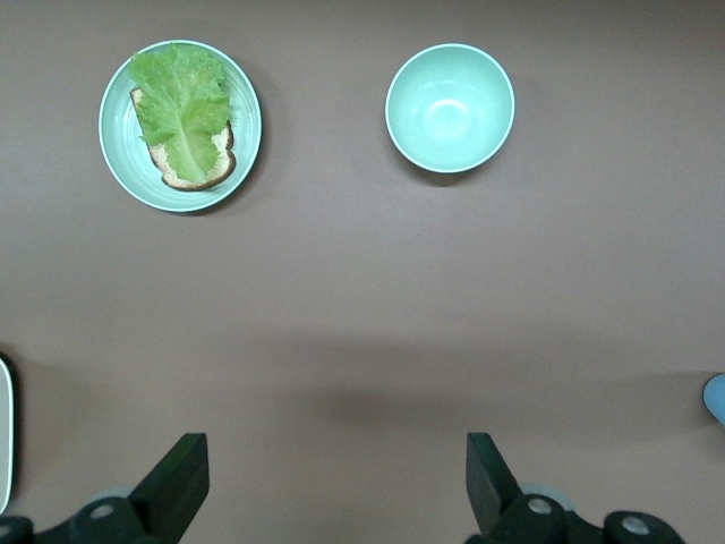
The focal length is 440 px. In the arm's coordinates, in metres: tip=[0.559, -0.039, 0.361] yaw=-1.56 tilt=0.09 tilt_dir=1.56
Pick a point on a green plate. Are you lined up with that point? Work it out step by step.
Green plate: pixel (244, 159)
Going straight down, the gripper lands at: (384, 301)
Offset right in the image ~ -0.166 m
Offset up in the image ~ 0.175 m
Image right, in the arm's axes = (cos(yaw), sin(yaw)) = (cos(-1.56), sin(-1.56)) = (0.011, -1.000)
Image up, in the arm's axes = (-sin(yaw), cos(yaw)) = (1.000, 0.011)
Move = offset right * image right + offset up * image up = -0.166 * (0.011, -1.000) + 0.175 * (1.000, 0.011) = (0.173, 0.168) m
New position = tip + move = (0.559, -0.039) + (0.173, 0.168) = (0.732, 0.129) m
Length of the move = sqrt(0.173**2 + 0.168**2) = 0.241 m
Lined up (within 0.02 m)? 0.241 >= 0.02, so no
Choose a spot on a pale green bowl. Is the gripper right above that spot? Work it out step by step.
Pale green bowl: pixel (450, 108)
Going straight down, the gripper lands at: (384, 301)
Offset right in the image ~ 0.079 m
Offset up in the image ~ 0.224 m
Image right, in the arm's axes = (cos(yaw), sin(yaw)) = (cos(-1.56), sin(-1.56)) = (0.011, -1.000)
Image up, in the arm's axes = (-sin(yaw), cos(yaw)) = (1.000, 0.011)
Move = offset right * image right + offset up * image up = 0.079 * (0.011, -1.000) + 0.224 * (1.000, 0.011) = (0.225, -0.077) m
New position = tip + move = (0.559, -0.039) + (0.225, -0.077) = (0.784, -0.116) m
Length of the move = sqrt(0.225**2 + (-0.077)**2) = 0.238 m
Lined up (within 0.02 m)? 0.238 >= 0.02, so no
